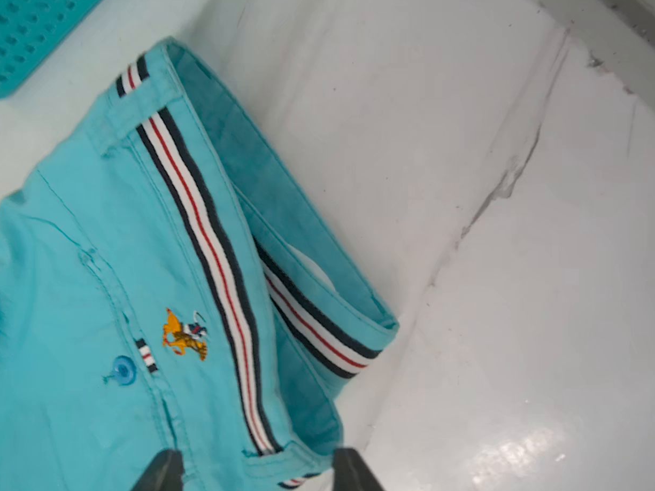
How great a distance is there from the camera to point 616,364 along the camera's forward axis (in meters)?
0.170

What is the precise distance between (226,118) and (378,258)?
111 millimetres

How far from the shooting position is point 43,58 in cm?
23.9

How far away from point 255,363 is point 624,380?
150mm

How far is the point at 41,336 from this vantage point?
0.210m

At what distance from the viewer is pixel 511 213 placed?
181mm

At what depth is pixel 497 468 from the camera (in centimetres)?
17.4

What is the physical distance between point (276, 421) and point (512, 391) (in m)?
0.107

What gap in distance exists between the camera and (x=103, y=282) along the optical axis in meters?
0.189

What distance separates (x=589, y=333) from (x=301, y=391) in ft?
0.405

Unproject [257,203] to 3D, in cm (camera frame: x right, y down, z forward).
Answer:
(-4.0, -2.1, 19.7)

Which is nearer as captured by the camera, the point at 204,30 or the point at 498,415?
the point at 498,415

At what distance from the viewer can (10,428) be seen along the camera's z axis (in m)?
0.215

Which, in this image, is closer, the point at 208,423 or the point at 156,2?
the point at 208,423

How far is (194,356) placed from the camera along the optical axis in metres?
0.174

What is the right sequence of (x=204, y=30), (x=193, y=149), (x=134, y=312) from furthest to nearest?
(x=204, y=30), (x=134, y=312), (x=193, y=149)

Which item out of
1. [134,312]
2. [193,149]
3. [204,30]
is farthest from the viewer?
[204,30]

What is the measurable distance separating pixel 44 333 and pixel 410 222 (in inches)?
9.37

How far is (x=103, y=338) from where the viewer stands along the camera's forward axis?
193 millimetres

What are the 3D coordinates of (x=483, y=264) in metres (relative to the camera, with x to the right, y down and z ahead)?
(0.069, 0.009, 0.181)

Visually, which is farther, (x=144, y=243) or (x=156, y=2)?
(x=156, y=2)

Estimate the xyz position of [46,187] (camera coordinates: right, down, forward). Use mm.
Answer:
(-161, -32, 181)
